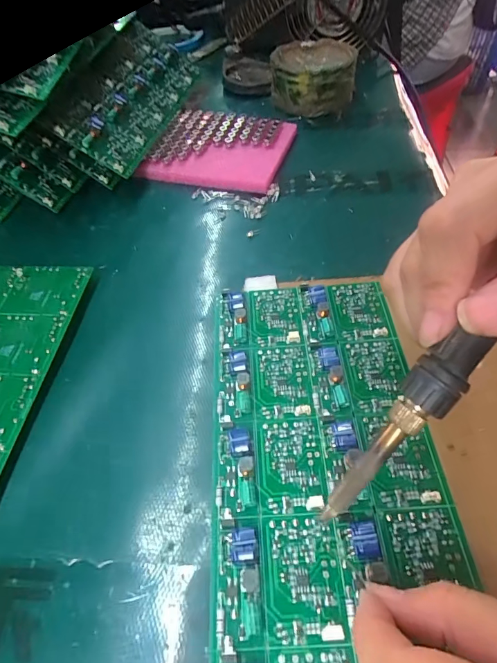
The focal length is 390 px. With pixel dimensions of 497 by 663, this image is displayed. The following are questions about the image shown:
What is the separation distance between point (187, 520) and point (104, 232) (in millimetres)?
234

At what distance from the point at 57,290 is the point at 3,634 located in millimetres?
190

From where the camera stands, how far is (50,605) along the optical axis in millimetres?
168

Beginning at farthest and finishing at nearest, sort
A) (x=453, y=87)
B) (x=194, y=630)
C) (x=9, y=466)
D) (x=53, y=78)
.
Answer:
(x=453, y=87)
(x=53, y=78)
(x=9, y=466)
(x=194, y=630)

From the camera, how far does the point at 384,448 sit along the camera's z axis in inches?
5.93

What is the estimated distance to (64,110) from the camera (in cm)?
31.0

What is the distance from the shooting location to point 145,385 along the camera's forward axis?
23.2cm

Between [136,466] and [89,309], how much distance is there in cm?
12.1

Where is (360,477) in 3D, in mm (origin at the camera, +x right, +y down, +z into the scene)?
(44, 58, 153)

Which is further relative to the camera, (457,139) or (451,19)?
(457,139)

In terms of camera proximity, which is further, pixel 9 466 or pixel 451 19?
pixel 451 19

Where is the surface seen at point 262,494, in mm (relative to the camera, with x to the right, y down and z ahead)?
(7, 75, 179)

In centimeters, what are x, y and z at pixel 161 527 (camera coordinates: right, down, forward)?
(-4.2, 9.4, 18.5)

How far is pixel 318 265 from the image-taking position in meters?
0.28

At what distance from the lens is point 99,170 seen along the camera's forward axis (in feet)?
1.10

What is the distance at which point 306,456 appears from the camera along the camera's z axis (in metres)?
0.19

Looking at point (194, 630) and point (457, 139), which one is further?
point (457, 139)

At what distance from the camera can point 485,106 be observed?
174.8cm

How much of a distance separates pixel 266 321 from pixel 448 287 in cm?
12.4

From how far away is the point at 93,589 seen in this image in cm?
17.1

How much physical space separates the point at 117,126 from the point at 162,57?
117 mm

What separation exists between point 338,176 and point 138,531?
1.033ft

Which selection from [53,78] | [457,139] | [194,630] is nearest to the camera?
[194,630]
